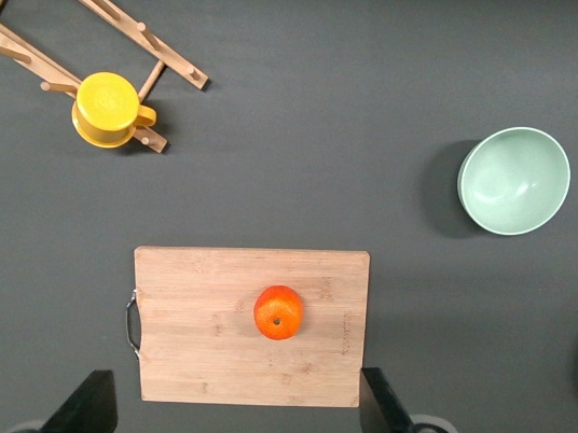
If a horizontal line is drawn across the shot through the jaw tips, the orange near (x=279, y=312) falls above it.
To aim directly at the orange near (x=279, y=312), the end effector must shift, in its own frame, down.
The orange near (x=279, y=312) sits 15 in from the gripper's fingertips.
